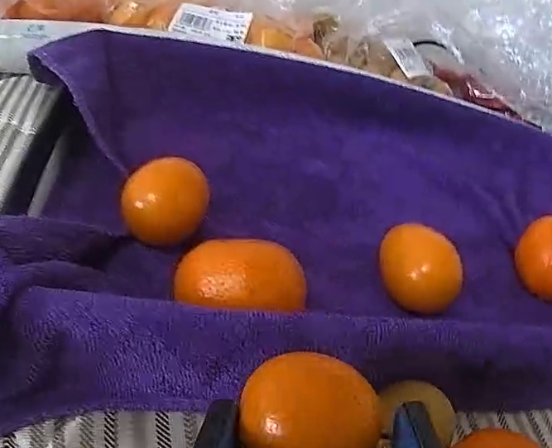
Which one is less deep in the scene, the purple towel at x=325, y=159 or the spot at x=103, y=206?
the spot at x=103, y=206

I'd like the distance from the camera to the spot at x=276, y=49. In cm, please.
34.5 centimetres

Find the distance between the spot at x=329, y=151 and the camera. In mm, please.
285 millimetres

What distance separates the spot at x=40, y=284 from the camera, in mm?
124 millimetres

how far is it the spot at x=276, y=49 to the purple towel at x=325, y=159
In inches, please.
4.5 inches

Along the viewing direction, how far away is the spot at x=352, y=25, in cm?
38.1 centimetres

